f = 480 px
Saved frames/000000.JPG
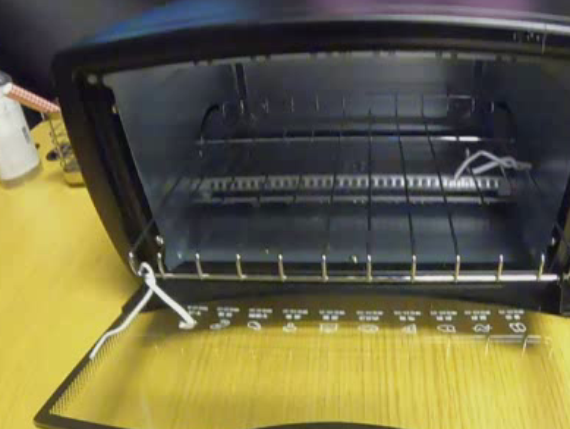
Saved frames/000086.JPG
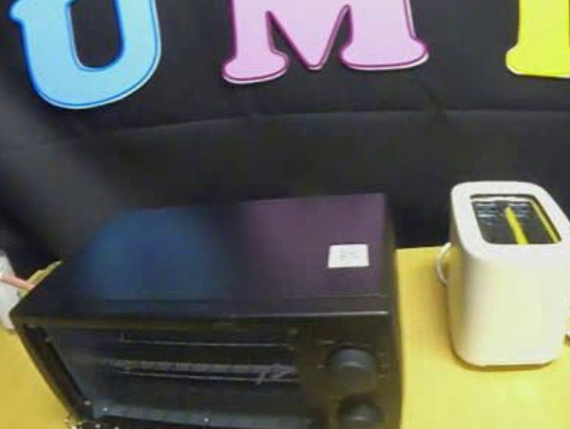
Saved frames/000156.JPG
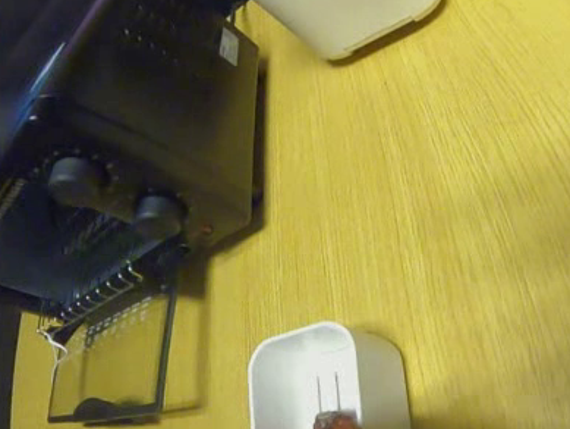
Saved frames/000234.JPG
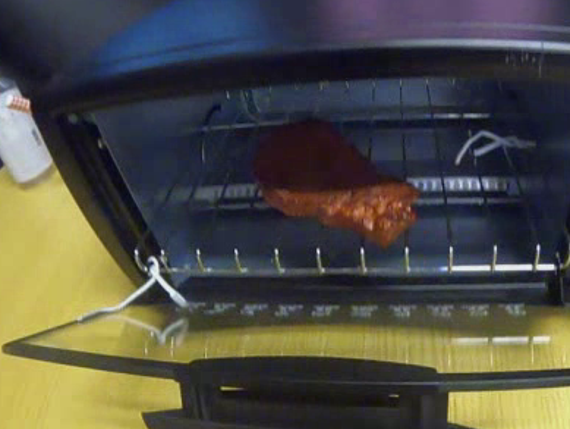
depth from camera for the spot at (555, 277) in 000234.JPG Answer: 23.2 centimetres
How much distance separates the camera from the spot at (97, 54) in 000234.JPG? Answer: 22.8 centimetres
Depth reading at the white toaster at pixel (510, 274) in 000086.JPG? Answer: 41.5 centimetres
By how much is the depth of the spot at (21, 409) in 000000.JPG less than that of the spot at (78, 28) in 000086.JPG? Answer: 53.7 centimetres
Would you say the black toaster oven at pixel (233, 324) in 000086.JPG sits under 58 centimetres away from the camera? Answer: Yes
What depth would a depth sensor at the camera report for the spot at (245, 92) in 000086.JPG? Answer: 82.6 centimetres
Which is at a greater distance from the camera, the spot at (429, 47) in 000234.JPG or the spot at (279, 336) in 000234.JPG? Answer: The spot at (279, 336) in 000234.JPG
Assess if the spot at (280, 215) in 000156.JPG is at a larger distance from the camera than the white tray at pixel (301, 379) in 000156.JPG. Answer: Yes
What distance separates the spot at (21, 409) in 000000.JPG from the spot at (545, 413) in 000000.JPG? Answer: 31.1 centimetres
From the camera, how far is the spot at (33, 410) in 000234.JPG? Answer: 27.3 centimetres
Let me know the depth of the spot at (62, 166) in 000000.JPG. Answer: 48.9 centimetres
